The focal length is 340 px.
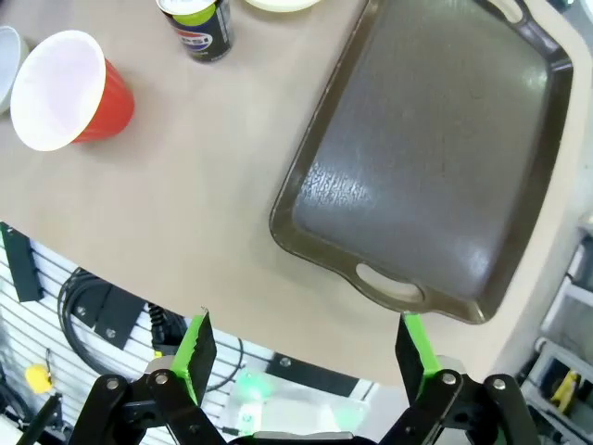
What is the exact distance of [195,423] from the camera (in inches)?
2.88

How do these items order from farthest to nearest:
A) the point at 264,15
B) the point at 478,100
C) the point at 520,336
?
1. the point at 520,336
2. the point at 478,100
3. the point at 264,15

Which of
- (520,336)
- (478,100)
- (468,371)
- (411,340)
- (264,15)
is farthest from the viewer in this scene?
(520,336)

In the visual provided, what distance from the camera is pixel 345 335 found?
35.9 cm

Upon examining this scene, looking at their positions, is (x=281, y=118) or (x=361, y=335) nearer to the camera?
(x=281, y=118)

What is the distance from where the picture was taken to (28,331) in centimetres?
46.3

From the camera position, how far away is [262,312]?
346 mm

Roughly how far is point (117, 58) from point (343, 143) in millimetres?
259

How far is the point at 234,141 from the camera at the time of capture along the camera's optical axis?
316 millimetres

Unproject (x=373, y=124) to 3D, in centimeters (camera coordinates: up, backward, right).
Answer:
(10.5, -32.2, 7.3)

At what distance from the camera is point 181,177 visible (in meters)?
0.316

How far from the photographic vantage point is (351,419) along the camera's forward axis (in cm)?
53.7

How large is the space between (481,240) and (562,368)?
148.4 cm

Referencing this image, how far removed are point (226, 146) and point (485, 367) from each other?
43.2cm

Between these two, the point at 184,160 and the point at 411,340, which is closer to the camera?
the point at 411,340

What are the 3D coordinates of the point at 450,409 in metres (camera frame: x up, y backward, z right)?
(-0.051, -0.080, 0.043)

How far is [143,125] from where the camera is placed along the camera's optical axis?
0.998 feet

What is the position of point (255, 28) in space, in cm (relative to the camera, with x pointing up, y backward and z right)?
(20.5, -29.8, -4.7)

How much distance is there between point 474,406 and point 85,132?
0.278m

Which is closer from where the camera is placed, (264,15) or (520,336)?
(264,15)

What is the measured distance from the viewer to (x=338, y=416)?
0.534 meters

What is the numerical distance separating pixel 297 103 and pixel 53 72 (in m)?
0.223
